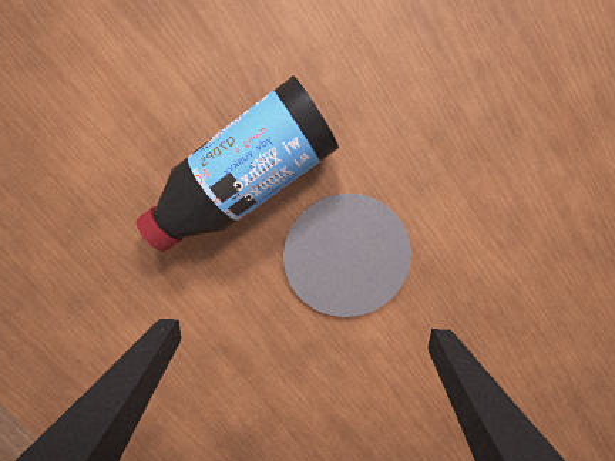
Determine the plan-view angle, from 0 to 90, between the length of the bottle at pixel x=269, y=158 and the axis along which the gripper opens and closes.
37 deg.
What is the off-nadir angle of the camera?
10 deg.
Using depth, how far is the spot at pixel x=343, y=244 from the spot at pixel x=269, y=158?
9 cm.
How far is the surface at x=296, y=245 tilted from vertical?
90 deg.
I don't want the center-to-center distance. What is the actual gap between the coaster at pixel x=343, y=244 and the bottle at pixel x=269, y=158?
3 cm.
